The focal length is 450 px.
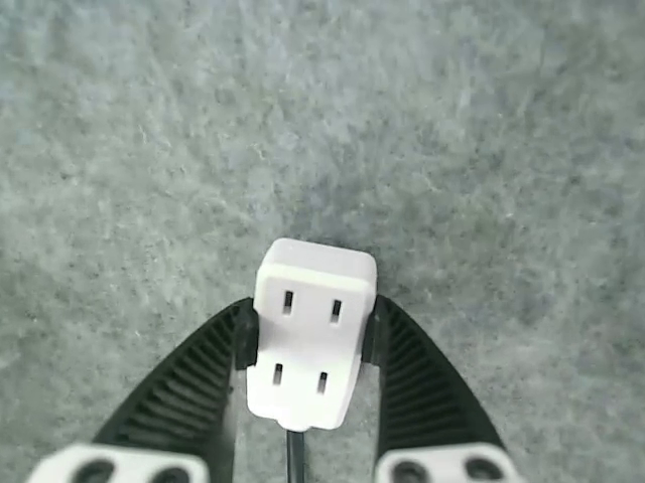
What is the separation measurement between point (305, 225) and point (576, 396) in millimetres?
96

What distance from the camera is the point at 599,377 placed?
0.441 feet

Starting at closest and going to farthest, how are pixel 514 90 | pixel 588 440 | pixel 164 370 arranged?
pixel 164 370
pixel 514 90
pixel 588 440

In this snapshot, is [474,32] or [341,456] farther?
[341,456]

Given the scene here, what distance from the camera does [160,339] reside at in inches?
5.50

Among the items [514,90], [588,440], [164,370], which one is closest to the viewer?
[164,370]

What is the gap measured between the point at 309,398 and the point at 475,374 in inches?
1.98

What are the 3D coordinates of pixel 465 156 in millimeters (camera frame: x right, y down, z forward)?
(35, -23, 120)

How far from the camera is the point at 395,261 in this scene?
0.422 feet

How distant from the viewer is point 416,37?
0.372 ft

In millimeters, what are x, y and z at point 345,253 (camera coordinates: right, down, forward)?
(3, 3, 120)

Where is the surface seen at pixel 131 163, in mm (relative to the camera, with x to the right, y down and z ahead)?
(-55, -22, 126)

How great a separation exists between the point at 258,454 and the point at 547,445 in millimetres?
91

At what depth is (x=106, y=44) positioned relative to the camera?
0.118 meters

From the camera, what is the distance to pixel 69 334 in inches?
5.56

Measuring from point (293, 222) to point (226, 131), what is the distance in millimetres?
30

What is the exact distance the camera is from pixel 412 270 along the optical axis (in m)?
0.129

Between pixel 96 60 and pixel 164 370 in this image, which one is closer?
pixel 164 370

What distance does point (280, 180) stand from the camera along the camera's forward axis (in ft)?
0.408

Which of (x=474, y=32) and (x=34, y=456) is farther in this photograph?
(x=34, y=456)

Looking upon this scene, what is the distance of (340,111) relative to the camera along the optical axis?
0.119m

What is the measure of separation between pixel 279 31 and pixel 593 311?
11.4 centimetres

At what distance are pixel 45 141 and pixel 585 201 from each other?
0.147 meters
